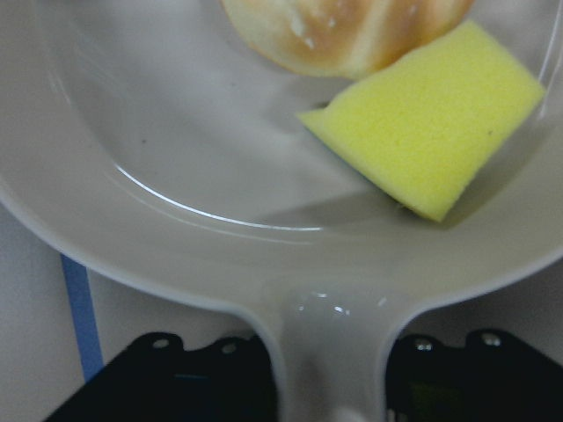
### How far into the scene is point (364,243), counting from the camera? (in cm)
16.5 cm

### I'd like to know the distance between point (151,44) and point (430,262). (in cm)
13.5 cm

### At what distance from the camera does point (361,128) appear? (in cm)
14.0 cm

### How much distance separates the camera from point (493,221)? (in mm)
152 mm

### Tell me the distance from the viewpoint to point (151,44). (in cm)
16.1 cm

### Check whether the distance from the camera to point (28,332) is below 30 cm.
yes

